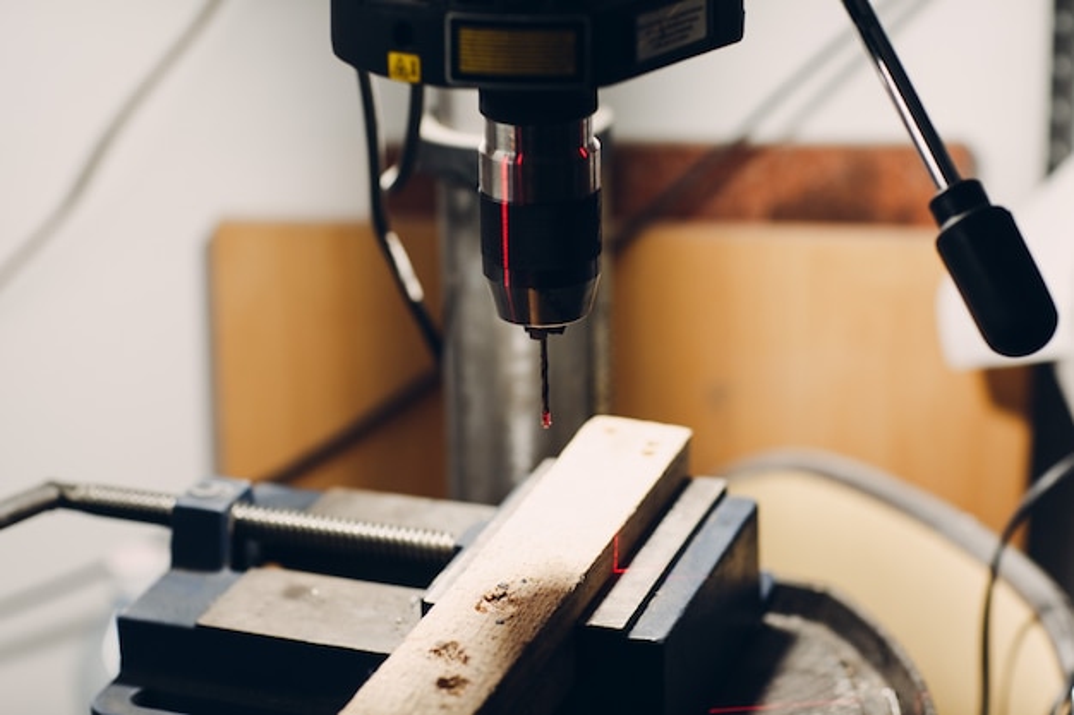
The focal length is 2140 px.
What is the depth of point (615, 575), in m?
0.97
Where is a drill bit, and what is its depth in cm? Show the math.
Location: (544, 383)
Endpoints: (543, 331), (546, 427)
Span in the image = sqrt((546 - 543)**2 + (427 - 331)**2) = 96 px
True span ~ 4.2 cm
Depth = focal length * true span / span in the image = 2140 * 4.2 / 96 = 93.6 cm
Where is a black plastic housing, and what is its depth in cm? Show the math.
Location: (994, 270)
Endpoints: (951, 186), (1033, 352)
Span in the image = sqrt((1033 - 951)**2 + (352 - 186)**2) = 185 px
True span ~ 7.6 cm
Depth = focal length * true span / span in the image = 2140 * 7.6 / 185 = 87.9 cm
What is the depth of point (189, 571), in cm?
103.5
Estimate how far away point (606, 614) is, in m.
0.94
